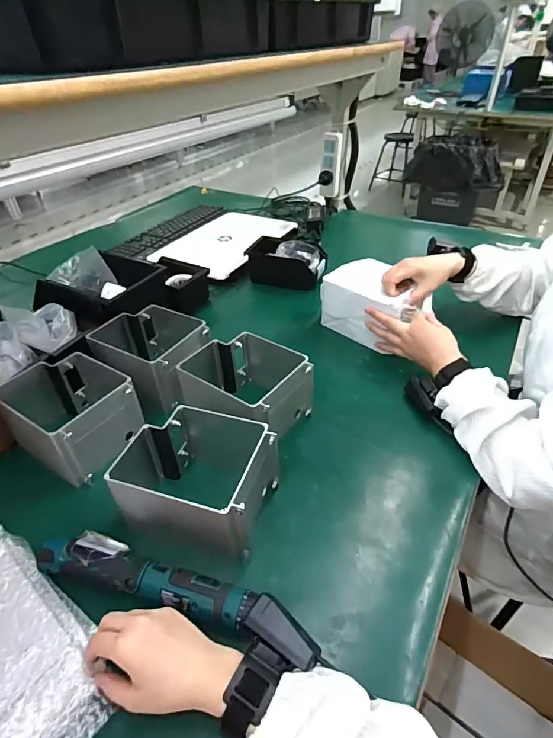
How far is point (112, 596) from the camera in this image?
434mm

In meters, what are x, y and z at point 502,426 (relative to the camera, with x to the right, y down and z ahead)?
(0.287, 0.073, 0.539)

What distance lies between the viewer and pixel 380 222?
1.35 m

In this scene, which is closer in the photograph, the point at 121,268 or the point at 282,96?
the point at 282,96

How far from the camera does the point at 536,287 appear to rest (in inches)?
30.87

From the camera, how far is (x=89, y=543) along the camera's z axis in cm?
46.9

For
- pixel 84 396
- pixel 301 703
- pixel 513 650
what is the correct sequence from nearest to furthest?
pixel 301 703
pixel 84 396
pixel 513 650

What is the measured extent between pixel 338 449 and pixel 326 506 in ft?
0.32

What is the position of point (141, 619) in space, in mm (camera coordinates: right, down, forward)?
(-117, 218, 369)

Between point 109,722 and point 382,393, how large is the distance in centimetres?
52.7

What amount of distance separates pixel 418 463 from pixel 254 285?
601 millimetres

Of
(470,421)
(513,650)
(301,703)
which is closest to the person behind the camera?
(301,703)

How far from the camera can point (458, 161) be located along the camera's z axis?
2.49 m

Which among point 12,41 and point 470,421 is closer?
point 12,41

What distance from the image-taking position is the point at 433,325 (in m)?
0.69

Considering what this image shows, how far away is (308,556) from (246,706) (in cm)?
17.5

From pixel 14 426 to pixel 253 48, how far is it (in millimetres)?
682

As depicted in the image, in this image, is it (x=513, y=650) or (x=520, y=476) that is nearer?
(x=520, y=476)

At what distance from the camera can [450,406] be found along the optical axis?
60.1 cm

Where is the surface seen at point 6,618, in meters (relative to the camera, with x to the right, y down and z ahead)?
(-0.267, 0.247, 0.420)

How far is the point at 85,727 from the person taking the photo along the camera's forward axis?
36.3 centimetres

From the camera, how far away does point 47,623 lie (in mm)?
414

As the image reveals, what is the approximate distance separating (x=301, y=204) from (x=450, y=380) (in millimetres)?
929
